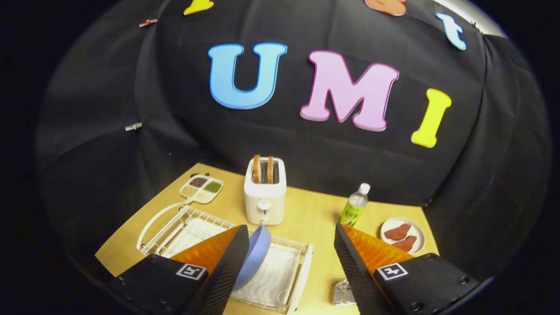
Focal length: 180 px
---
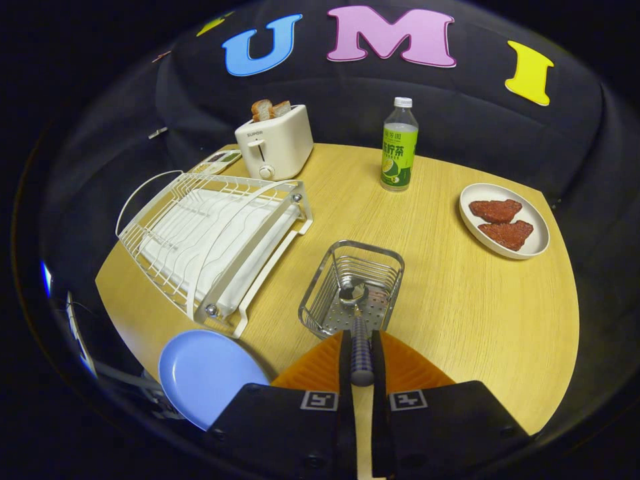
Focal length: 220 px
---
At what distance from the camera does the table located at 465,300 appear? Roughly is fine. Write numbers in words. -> Twenty-three centimetres.
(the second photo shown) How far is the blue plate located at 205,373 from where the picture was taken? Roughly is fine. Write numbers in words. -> Twenty-one centimetres.
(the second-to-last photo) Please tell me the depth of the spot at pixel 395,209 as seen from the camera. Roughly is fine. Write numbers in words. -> Sixty-three centimetres.
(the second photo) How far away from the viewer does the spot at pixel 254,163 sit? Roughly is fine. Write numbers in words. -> Forty-four centimetres.
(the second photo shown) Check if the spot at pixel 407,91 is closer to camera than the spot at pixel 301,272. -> Nope.
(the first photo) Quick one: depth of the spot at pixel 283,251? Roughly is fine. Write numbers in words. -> Forty-four centimetres.
